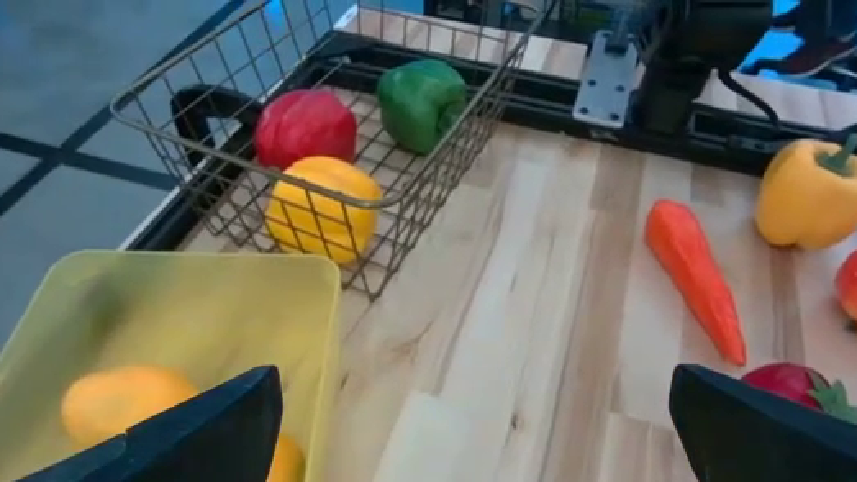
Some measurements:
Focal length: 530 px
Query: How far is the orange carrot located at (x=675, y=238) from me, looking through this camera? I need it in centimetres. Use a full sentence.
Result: Relative to the camera, the orange carrot located at (x=675, y=238) sits at a depth of 41.5 centimeters.
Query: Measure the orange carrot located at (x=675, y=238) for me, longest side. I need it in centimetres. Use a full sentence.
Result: The span of the orange carrot located at (x=675, y=238) along its longest direction is 12.6 centimeters.
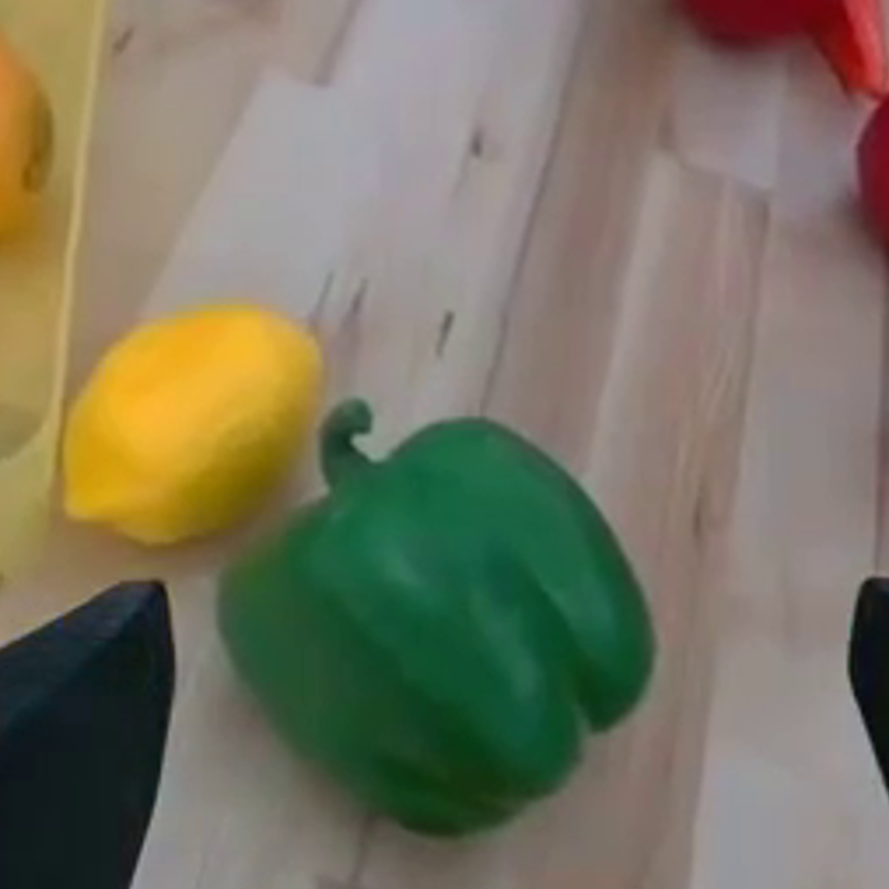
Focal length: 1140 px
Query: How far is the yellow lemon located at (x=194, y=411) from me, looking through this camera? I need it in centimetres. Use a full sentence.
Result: Relative to the camera, the yellow lemon located at (x=194, y=411) sits at a depth of 25.0 centimeters.
